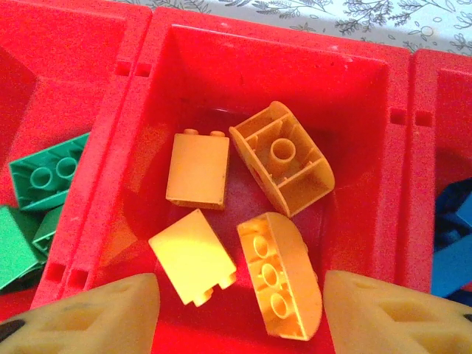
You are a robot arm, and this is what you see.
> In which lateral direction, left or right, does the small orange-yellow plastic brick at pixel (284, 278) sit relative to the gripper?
right
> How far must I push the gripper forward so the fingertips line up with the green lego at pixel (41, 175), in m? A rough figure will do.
0.09 meters
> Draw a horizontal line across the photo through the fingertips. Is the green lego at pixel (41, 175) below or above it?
above
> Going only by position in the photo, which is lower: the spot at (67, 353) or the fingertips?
the spot at (67, 353)
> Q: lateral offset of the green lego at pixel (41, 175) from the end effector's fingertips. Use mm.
122 millimeters left
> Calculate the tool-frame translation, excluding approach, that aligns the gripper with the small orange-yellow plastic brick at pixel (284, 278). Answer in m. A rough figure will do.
0.02 meters right; 0.04 meters down
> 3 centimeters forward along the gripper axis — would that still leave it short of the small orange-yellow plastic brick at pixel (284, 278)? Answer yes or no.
yes
